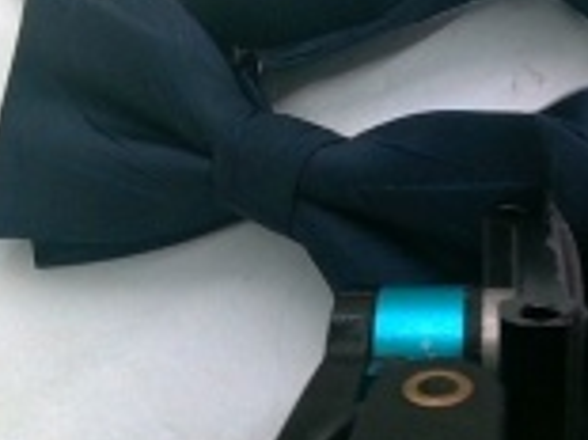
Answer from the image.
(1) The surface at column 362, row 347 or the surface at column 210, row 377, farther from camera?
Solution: the surface at column 210, row 377
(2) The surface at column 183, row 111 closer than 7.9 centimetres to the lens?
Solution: nope
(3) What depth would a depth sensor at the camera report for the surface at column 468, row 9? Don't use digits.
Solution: fifteen centimetres
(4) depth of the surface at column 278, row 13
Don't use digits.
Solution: fifteen centimetres
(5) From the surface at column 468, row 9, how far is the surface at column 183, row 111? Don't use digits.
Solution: six centimetres
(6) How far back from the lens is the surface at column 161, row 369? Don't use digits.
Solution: fourteen centimetres
